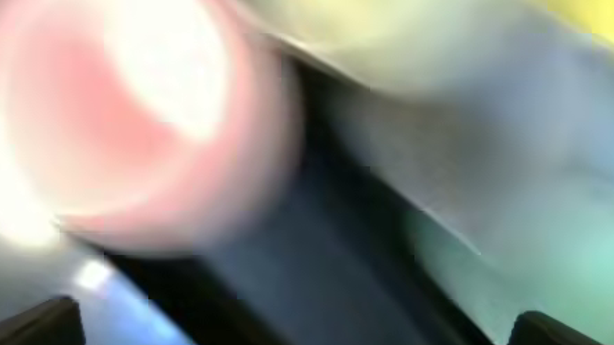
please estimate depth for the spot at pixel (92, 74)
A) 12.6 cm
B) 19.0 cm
B
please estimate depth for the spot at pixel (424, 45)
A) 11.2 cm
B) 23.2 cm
B
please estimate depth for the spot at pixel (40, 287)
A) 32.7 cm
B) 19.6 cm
B
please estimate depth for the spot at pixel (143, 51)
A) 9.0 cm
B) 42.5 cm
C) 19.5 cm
C
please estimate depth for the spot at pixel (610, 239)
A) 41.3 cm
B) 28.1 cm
B
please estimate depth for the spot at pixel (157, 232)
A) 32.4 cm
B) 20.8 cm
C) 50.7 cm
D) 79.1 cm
B
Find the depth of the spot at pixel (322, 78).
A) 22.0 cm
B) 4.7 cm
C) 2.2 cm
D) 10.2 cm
A
